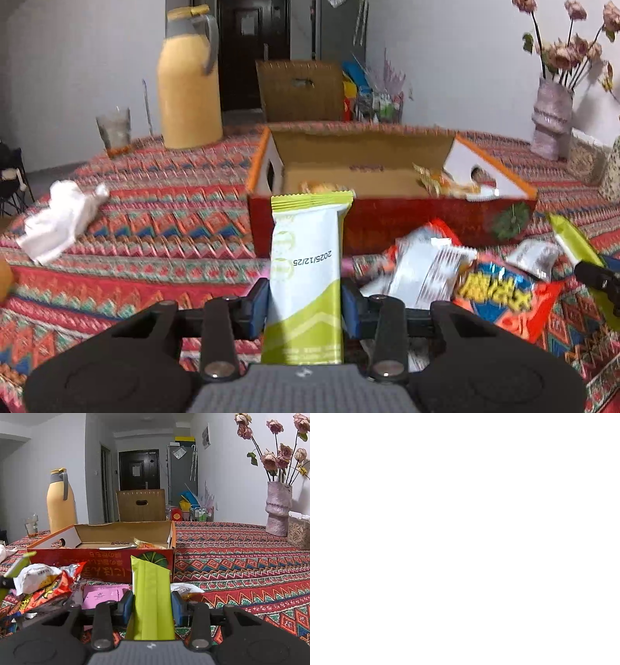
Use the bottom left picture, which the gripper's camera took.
The plain green snack packet near (x=153, y=595) further away than the box near (x=106, y=563)? No
The patterned cloth near (x=252, y=573) and the pink packet near (x=104, y=594): which is further from the camera? Tell me briefly. The patterned cloth, by depth.
Between the spot at (x=40, y=498) and the spot at (x=157, y=550), which is at greater depth? Tell me briefly. That would be the spot at (x=40, y=498).
Estimate how far from the lens the spot at (x=220, y=484) is. Roughly is fine. Tell me briefly. I'd say 175cm.
Is the gap between the camera and the spot at (x=160, y=565) smaller than 50cm? Yes
For this image, determine the depth of the spot at (x=85, y=603). Roughly is fine. Tell me briefly. It's 21cm away.
Which is further off, the spot at (x=83, y=537) or the spot at (x=85, y=445)? Tell me briefly. The farther one is the spot at (x=85, y=445).
Find the real distance, not the image one, between the box near (x=106, y=563) and the pink packet near (x=104, y=594). Roughly is fine. Tell me briefly. About 6cm.
